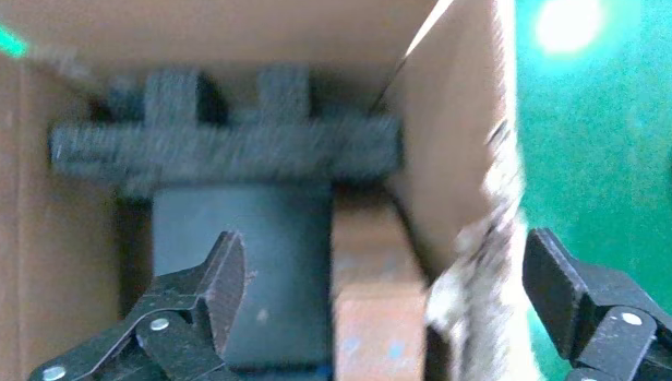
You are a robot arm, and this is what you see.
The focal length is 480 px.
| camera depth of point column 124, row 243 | 424 mm. |
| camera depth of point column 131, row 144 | 303 mm. |
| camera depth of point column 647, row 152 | 419 mm. |
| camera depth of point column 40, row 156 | 318 mm. |
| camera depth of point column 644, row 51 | 417 mm. |
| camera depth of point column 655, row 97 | 419 mm. |
